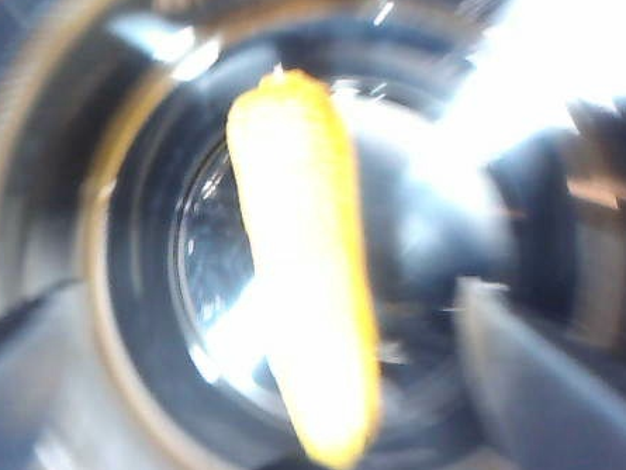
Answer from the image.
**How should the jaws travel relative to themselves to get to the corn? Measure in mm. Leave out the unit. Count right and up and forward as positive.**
+1, +17, +56

